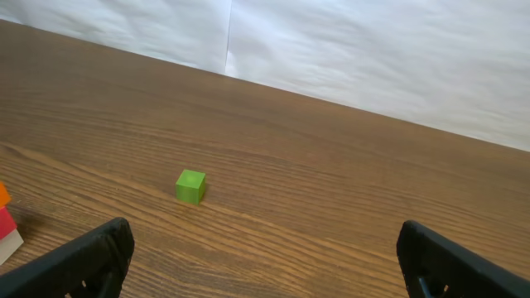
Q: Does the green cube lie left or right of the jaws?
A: left
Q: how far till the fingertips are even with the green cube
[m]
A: 0.188
